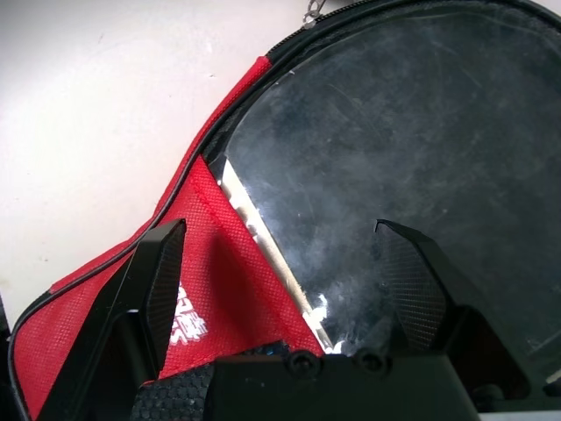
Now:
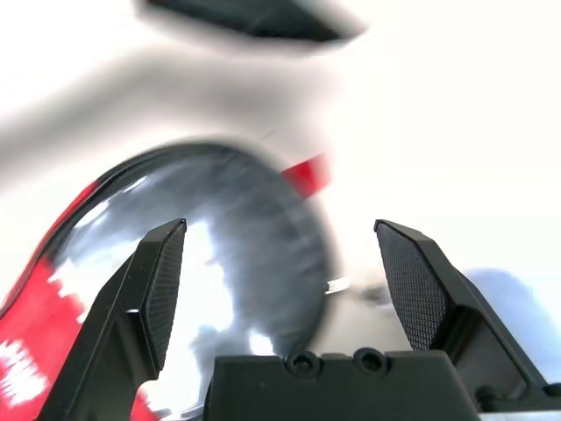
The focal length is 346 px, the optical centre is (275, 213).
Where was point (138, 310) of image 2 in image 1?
on the gripper
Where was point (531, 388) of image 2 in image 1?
on the gripper
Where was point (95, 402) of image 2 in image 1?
on the gripper
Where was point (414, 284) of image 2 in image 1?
on the gripper
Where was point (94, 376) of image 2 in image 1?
on the gripper
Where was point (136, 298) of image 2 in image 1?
on the gripper
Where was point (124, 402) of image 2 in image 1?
on the gripper
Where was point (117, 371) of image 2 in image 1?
on the gripper
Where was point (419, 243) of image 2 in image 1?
on the gripper
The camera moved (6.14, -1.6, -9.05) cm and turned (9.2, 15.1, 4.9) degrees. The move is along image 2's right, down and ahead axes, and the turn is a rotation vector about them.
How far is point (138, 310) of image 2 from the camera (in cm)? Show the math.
Same point in image 1: it moves with the camera, so can't triangulate
Estimated depth ≈ 7.8 cm
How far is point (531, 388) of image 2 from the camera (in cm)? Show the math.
Same point in image 1: it moves with the camera, so can't triangulate
Estimated depth ≈ 6.4 cm
